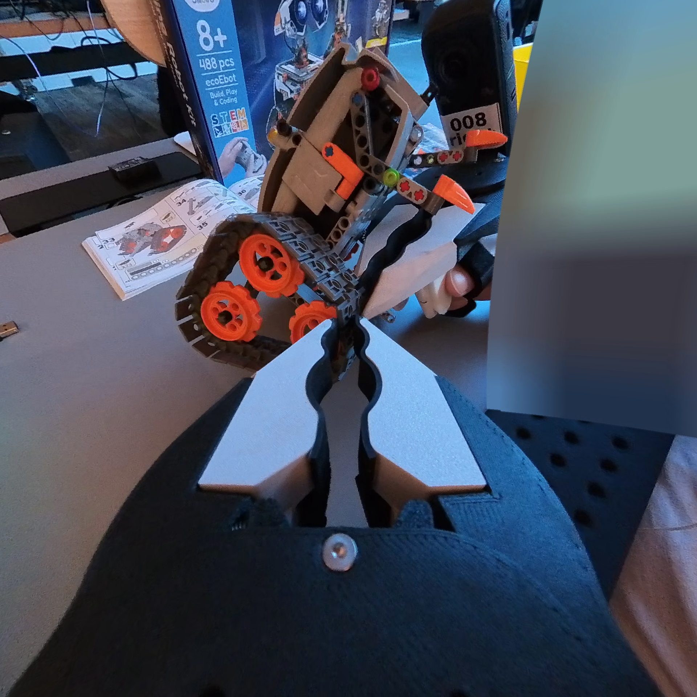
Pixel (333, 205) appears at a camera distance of 155 mm.
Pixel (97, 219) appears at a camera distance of 371 mm.
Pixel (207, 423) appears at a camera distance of 80 mm.
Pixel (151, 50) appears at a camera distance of 336 mm.
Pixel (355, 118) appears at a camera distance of 141 mm.
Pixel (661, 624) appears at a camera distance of 155 mm.
